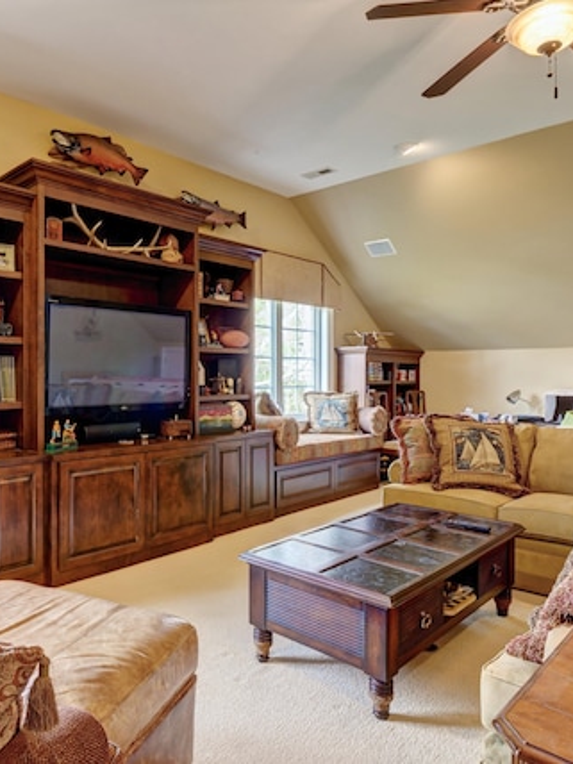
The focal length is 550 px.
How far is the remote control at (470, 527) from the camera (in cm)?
267.2
